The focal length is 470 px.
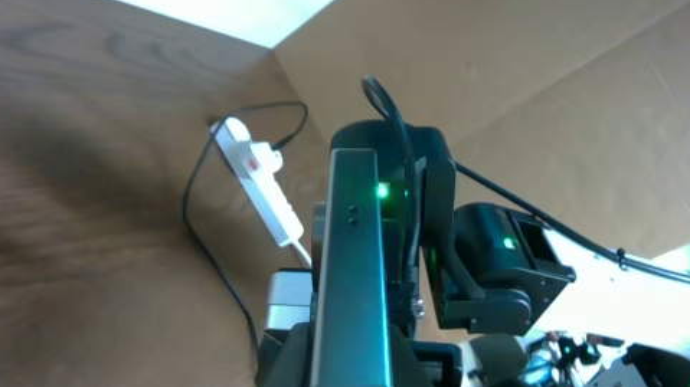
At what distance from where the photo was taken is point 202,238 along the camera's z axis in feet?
1.837

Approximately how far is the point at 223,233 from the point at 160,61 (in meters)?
0.275

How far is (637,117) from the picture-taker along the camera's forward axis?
2.848 feet

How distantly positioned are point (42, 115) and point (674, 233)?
1032mm

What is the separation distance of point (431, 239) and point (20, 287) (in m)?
0.304

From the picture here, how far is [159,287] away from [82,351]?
10.4 cm

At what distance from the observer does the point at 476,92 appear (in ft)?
3.128

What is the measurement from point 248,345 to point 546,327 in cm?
34.2

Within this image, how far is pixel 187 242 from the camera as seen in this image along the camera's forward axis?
21.00 inches

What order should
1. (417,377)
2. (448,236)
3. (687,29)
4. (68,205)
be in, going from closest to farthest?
(417,377), (448,236), (68,205), (687,29)

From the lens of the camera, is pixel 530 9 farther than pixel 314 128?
No

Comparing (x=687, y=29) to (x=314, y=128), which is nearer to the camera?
(x=687, y=29)

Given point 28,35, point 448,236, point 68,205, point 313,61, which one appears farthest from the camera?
point 313,61

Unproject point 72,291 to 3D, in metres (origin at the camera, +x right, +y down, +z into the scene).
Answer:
(-0.221, 0.079, 0.386)

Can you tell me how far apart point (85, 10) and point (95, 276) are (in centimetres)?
36.4

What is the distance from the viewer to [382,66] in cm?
100.8

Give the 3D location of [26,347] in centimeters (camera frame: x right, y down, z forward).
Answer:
(-22.4, 10.8, 33.7)

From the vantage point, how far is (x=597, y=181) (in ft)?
2.979

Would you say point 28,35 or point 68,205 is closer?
point 68,205

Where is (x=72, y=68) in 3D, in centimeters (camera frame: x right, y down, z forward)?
(-29.7, -13.7, 51.4)

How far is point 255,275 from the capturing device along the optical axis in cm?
61.2

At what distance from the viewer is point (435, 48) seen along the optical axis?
0.965 meters

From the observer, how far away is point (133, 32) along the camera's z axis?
654 mm
